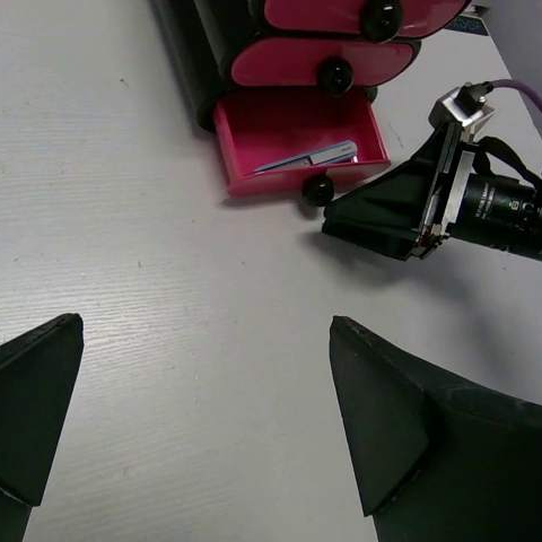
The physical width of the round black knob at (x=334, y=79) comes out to 3 cm.
